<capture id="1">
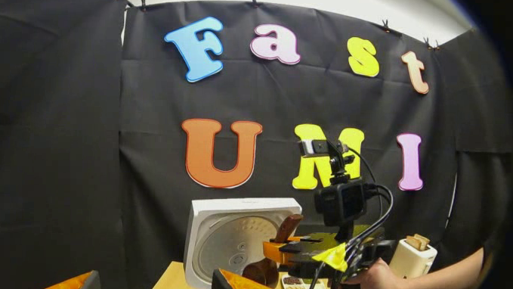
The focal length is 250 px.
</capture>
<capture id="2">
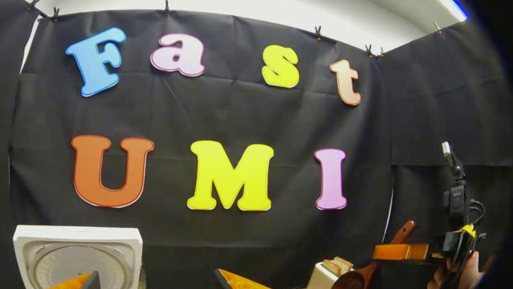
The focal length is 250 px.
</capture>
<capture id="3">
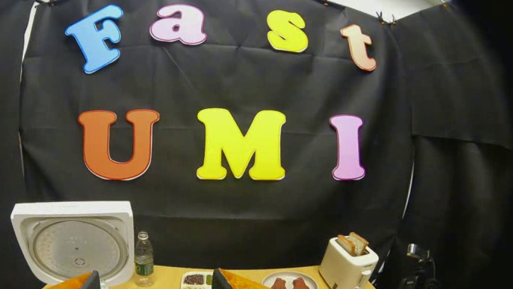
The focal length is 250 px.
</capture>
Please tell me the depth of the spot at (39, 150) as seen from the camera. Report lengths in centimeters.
65.0 cm
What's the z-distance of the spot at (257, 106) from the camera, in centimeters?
88.9 cm
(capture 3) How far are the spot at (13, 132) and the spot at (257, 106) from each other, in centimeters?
95.0 cm
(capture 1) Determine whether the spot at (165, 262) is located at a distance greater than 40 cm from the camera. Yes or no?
yes
